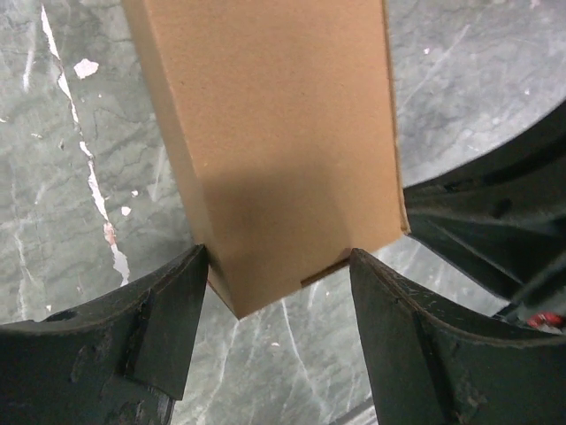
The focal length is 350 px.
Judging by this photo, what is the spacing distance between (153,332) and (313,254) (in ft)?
0.246

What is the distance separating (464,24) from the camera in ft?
0.785

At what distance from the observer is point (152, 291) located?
93 millimetres

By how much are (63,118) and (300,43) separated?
97mm

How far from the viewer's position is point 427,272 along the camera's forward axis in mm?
277

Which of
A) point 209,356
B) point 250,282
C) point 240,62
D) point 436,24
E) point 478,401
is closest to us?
point 478,401

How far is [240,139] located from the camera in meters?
0.119

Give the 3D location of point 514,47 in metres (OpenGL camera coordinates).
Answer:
(0.185, 0.133, -0.273)

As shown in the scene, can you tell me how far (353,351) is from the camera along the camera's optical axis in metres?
0.252

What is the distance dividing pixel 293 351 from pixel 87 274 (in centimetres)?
13.3

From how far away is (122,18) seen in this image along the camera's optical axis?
13.9 centimetres

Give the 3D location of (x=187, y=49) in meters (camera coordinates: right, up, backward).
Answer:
(-0.029, 0.050, -0.104)

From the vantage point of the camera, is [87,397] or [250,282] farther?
[250,282]

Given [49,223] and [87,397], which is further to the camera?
[49,223]

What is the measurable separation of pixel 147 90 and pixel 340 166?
89 mm

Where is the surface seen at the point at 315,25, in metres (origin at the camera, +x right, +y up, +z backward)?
(0.012, 0.068, -0.123)

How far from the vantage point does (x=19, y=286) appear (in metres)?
0.141

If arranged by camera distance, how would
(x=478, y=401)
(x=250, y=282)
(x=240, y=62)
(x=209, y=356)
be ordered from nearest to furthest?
(x=478, y=401)
(x=240, y=62)
(x=250, y=282)
(x=209, y=356)

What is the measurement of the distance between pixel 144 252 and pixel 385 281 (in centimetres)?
11.1

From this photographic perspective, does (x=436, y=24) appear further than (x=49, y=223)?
Yes

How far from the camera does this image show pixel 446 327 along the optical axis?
71mm

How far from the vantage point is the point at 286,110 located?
0.410ft

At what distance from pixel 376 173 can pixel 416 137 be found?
0.107m
